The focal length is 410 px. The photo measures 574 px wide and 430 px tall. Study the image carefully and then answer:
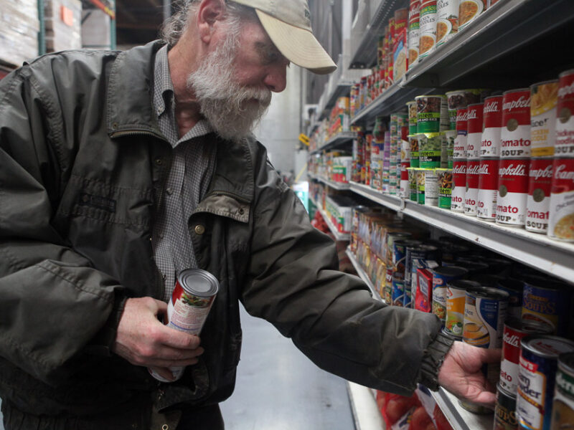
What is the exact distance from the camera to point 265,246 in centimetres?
139

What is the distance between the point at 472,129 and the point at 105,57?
3.68ft

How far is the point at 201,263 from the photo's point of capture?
1.31 metres

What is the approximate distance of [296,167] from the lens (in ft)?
38.6

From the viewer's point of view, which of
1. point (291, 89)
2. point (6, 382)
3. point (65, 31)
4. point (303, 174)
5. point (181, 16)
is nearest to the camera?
point (6, 382)

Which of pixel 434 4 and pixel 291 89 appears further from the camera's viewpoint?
pixel 291 89

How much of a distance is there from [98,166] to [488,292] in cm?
115

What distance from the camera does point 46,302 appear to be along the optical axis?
97 cm

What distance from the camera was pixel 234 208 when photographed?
133 centimetres

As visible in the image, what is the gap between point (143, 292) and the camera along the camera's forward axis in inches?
47.9

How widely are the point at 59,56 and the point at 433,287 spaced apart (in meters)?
1.39

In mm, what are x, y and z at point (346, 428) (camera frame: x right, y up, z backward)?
(349, -1262, -2406)

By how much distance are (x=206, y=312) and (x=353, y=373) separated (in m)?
0.52

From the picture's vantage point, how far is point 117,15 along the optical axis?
27.5 ft

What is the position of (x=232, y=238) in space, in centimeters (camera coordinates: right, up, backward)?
(-18, -8, -133)

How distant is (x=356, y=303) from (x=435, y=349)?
26 cm

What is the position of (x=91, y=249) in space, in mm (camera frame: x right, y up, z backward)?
(-570, -99, -1190)

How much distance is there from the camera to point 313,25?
10648 millimetres

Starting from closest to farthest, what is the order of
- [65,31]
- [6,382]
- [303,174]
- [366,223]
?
[6,382]
[366,223]
[65,31]
[303,174]

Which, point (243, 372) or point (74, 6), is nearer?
point (243, 372)

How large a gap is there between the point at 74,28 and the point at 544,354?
16.4ft

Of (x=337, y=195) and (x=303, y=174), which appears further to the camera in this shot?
(x=303, y=174)

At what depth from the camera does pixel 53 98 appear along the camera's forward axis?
114cm
